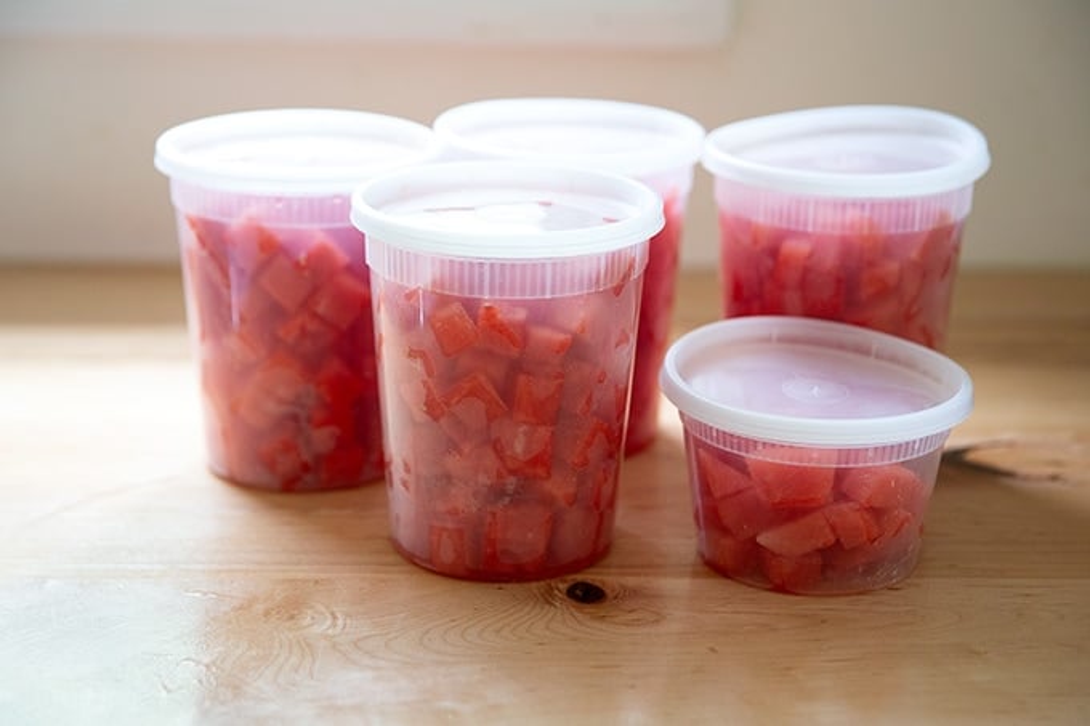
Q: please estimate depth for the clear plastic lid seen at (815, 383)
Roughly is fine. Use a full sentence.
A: From the look of it, the clear plastic lid seen at (815, 383) is 34 inches from the camera.
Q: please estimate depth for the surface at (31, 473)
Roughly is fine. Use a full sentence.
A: From the look of it, the surface at (31, 473) is 36 inches from the camera.
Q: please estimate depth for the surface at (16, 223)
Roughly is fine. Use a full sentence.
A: From the look of it, the surface at (16, 223) is 45 inches from the camera.
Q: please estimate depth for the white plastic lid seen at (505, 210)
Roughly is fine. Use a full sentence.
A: From the look of it, the white plastic lid seen at (505, 210) is 33 inches from the camera.
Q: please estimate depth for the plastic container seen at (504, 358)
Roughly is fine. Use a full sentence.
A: From the look of it, the plastic container seen at (504, 358) is 31 inches from the camera.
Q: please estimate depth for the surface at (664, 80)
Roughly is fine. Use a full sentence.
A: From the look of it, the surface at (664, 80) is 43 inches from the camera.
